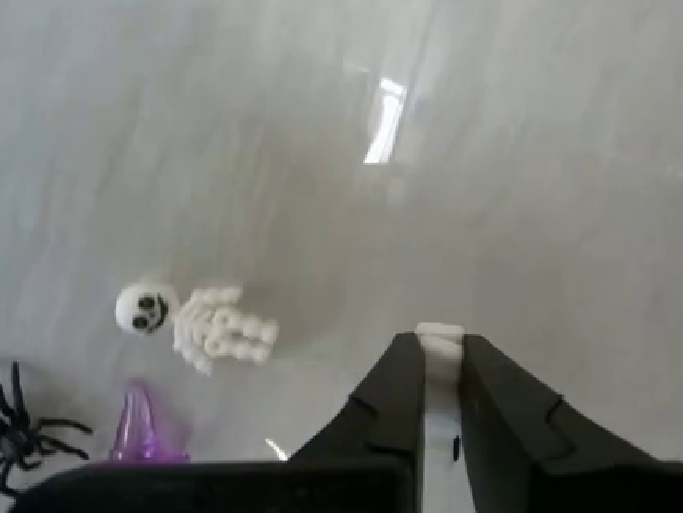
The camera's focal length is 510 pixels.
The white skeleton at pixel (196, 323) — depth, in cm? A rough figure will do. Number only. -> 12
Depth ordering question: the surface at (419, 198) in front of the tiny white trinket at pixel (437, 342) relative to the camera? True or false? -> false
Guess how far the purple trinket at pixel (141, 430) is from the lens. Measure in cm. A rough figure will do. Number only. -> 13
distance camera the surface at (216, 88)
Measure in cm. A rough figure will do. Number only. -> 12
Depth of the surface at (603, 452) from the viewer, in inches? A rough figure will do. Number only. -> 2
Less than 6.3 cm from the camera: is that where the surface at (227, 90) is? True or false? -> false
